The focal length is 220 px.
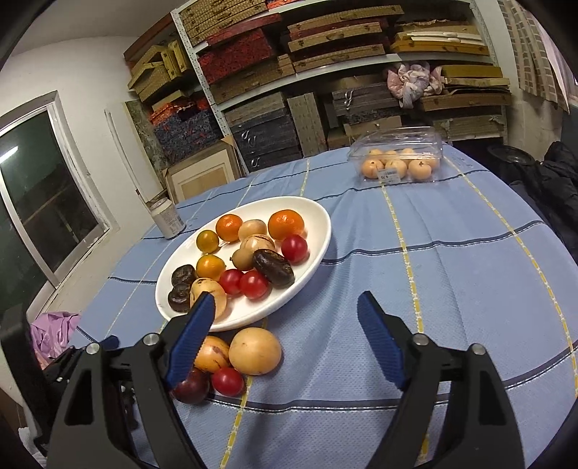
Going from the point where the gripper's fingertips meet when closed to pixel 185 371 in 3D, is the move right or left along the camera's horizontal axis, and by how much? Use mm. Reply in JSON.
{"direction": "left", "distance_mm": 42}

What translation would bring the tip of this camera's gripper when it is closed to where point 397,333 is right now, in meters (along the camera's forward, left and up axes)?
(-0.054, -0.044, -0.002)

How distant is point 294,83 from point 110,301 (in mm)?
1367

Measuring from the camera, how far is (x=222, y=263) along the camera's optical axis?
0.908 feet

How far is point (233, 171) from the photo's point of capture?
1.331 meters

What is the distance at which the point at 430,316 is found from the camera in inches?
6.07

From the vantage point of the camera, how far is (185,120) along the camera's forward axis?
1390mm

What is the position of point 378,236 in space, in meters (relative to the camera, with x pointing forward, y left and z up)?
(0.260, -0.116, 0.001)

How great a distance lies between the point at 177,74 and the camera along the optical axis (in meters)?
1.110

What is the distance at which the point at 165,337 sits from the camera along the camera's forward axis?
7.4 cm

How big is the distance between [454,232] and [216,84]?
1.420 metres

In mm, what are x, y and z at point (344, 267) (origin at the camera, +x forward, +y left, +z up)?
(239, -66, -33)

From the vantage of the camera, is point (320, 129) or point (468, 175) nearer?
point (468, 175)

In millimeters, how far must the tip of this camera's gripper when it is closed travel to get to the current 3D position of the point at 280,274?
93

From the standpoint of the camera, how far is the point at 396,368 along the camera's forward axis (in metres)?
0.064

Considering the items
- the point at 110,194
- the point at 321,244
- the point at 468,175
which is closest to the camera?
the point at 321,244

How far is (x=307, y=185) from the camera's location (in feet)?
1.495

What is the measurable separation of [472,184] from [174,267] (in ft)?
1.645

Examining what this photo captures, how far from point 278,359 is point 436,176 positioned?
0.371m

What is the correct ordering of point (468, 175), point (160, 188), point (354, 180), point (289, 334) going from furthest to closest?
point (160, 188) → point (354, 180) → point (468, 175) → point (289, 334)

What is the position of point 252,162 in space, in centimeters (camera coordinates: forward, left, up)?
(140.2, 21.9, 49.9)

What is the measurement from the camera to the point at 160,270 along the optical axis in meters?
0.385

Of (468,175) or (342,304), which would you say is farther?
(468,175)

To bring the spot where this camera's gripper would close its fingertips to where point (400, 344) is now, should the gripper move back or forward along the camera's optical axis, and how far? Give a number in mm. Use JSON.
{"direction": "back", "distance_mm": 61}

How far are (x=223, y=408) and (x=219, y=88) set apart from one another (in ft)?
4.816

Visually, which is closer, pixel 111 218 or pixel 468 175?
pixel 468 175

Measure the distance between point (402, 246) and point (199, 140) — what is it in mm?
1559
